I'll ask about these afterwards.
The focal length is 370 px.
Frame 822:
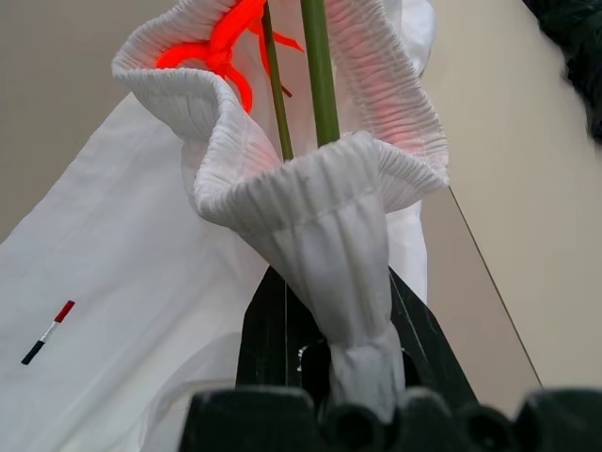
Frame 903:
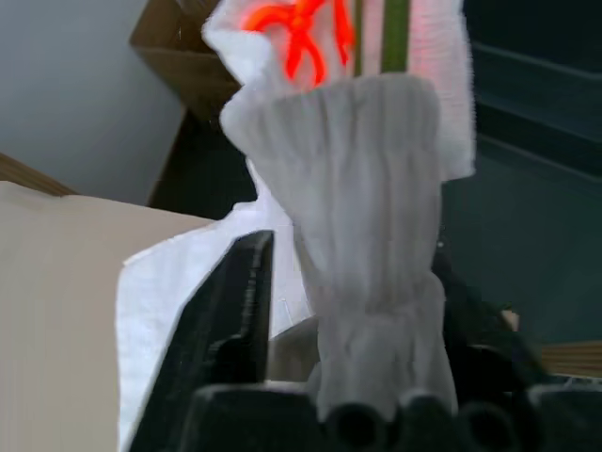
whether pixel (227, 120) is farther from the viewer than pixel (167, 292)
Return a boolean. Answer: False
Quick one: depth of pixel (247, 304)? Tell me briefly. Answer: Around 0.065 m.
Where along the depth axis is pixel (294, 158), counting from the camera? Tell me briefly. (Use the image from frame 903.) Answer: Roughly 0.068 m from the viewpoint.
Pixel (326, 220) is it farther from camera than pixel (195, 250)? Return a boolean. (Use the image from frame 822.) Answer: False
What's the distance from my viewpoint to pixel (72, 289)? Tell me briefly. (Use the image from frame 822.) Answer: 0.201 m from the camera.
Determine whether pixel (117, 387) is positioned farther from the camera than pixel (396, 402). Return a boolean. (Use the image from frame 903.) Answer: True
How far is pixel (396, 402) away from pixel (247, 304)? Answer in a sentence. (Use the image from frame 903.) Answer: That's roughly 0.030 m.
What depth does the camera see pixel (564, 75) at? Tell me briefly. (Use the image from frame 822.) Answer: About 0.394 m.
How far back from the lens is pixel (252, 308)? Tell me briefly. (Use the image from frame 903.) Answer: 0.065 m or so.
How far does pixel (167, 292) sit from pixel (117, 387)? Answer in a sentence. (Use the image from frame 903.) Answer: I get 0.083 m.
